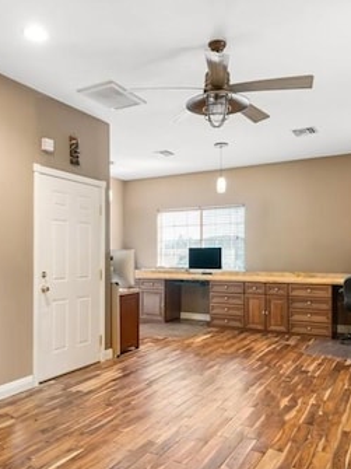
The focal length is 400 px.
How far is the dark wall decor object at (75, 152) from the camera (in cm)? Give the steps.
Edge pixels: (74, 135), (75, 166)
Actual span ≈ 32.4 cm
Span in pixels = sqrt((75 - 74)^2 + (166 - 135)^2) = 31 px
Distance from the camera = focal length * actual span / span in pixels = 400 * 32.4 / 31 = 418.1 cm
